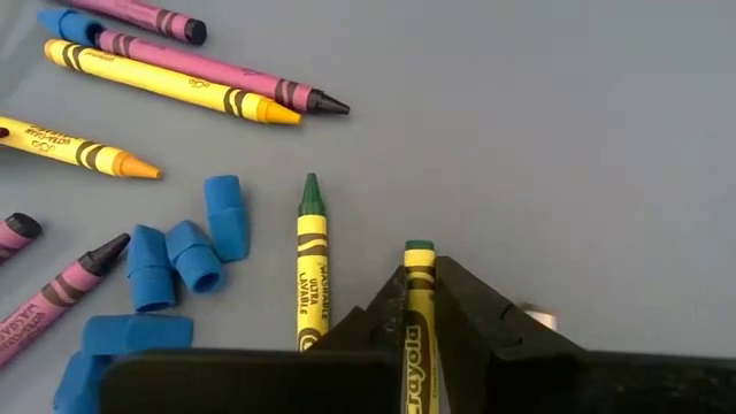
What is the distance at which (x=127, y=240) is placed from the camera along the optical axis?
107mm

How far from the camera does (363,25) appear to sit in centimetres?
12.8

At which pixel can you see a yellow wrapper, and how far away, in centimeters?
[420, 276], 9.7 centimeters

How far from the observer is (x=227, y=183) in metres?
0.10

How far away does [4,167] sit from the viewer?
11.8 centimetres

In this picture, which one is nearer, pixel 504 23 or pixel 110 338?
pixel 110 338

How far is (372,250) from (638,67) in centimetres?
10.6

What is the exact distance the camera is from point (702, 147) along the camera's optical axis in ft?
0.37

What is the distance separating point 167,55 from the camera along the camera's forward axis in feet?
0.39

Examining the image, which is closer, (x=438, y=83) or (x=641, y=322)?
(x=641, y=322)

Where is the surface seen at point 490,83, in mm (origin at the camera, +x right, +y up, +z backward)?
(39, 42, -121)

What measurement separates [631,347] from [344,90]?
0.368ft

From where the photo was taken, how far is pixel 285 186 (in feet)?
0.37

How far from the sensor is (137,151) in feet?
0.39

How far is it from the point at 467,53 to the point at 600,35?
0.05 m

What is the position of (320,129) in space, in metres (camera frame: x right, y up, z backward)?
(-0.016, 0.026, -0.118)

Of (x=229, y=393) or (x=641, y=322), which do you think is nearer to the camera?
(x=229, y=393)

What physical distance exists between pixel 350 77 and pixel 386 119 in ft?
0.06
